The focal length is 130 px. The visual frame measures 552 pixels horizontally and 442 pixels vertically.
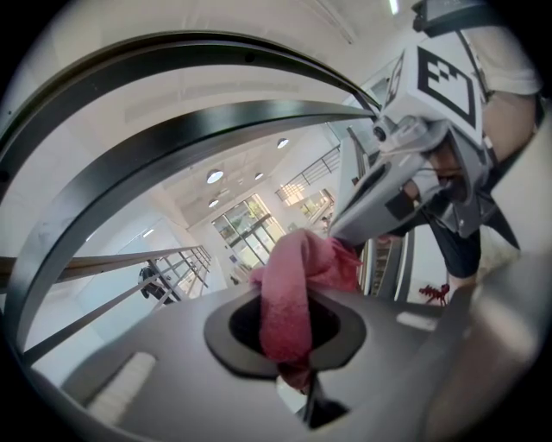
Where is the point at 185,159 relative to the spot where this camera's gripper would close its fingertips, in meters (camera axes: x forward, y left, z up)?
(-0.022, 0.083, 0.100)

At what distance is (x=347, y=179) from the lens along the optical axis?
2908 mm

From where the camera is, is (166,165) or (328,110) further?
(328,110)

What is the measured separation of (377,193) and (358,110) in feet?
1.744

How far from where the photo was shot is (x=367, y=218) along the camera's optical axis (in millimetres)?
93

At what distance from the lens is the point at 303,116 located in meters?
0.155

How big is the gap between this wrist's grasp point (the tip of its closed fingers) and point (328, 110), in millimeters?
290

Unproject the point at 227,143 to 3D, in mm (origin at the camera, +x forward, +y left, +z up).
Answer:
(112, 49, 70)

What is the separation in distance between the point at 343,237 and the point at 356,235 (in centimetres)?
1.2

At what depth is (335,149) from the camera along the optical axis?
4640 millimetres

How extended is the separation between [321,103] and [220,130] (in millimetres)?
233

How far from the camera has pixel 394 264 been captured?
0.218 m

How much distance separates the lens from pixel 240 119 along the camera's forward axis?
0.103 m

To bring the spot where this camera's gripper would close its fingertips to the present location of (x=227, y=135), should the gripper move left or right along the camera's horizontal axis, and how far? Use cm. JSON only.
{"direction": "left", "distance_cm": 5.3}

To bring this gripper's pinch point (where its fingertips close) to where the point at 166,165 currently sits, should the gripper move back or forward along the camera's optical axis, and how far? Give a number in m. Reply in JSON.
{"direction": "back", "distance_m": 0.033}

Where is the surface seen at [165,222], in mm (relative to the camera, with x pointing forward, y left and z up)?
(3304, 3500, -191)

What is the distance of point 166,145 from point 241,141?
0.247ft

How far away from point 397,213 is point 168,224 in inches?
184.69

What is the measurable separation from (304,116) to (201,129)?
5.72 inches

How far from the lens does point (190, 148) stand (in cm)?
8.2

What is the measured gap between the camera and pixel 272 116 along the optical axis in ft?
0.405

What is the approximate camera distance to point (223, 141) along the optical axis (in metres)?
0.104

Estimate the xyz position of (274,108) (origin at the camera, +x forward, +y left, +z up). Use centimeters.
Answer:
(13.0, 0.4, 12.9)
